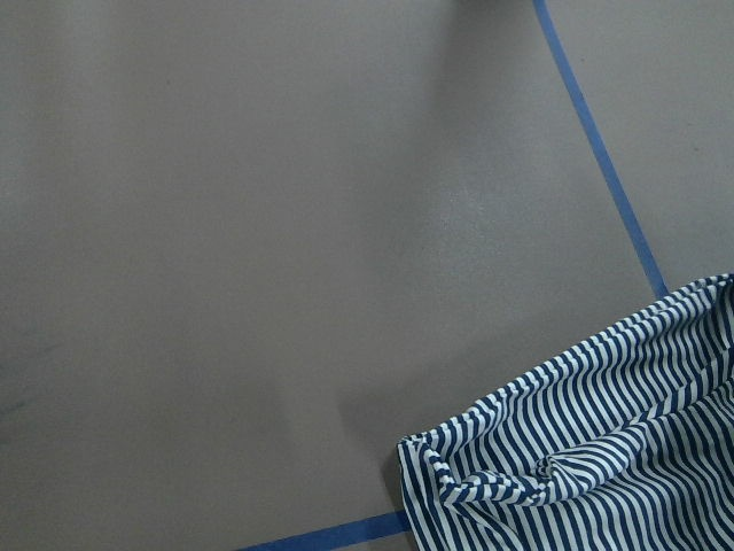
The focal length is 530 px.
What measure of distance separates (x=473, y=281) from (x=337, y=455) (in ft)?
0.41

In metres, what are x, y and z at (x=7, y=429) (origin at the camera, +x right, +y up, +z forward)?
(-0.178, -0.075, 0.262)

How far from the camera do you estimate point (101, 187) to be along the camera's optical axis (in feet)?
1.03

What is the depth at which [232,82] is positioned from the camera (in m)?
0.35

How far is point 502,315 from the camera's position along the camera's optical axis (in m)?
0.31

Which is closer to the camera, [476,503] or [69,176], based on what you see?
[476,503]

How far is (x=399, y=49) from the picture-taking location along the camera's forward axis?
1.237 feet

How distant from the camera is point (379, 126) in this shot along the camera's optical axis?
1.153 feet

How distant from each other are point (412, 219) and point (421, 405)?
11.2 centimetres

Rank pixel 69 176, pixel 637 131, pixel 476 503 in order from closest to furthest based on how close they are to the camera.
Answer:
pixel 476 503 → pixel 69 176 → pixel 637 131

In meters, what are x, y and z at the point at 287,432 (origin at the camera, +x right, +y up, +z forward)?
(-0.041, -0.079, 0.276)

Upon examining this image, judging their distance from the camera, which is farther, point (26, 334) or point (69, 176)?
point (69, 176)

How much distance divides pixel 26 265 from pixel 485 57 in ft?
1.06

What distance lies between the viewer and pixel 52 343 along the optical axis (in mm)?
280

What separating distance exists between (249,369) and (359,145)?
158 mm

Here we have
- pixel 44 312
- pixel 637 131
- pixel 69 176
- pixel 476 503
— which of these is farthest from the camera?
pixel 637 131

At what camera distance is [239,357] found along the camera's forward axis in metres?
0.29

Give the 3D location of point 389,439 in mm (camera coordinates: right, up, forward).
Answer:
(11, -84, 280)

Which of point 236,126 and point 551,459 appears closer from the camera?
point 551,459

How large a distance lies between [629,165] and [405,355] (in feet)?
0.68

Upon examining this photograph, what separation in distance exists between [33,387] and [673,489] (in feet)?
1.10

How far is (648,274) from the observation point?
333 mm

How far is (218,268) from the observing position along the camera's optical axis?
30.4cm
